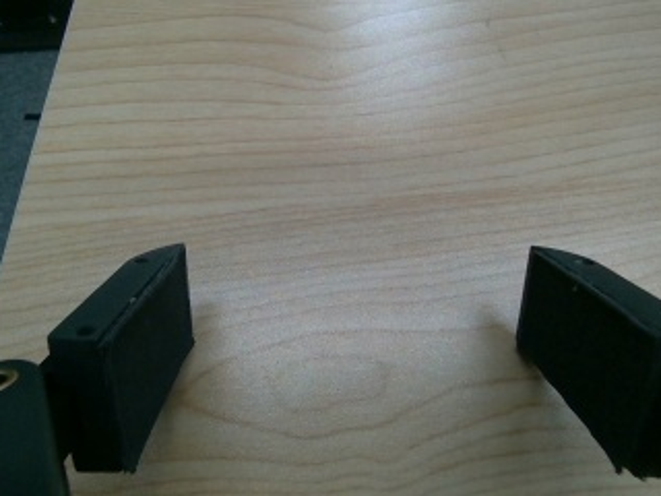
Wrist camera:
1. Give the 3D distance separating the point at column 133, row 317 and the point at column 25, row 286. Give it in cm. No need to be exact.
6 cm
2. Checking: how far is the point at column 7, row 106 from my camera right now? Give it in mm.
1018 mm
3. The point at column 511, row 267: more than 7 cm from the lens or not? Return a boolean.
true
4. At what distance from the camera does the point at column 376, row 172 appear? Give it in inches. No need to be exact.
5 in
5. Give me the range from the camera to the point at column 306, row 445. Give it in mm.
91 mm
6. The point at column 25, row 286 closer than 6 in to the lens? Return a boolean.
true
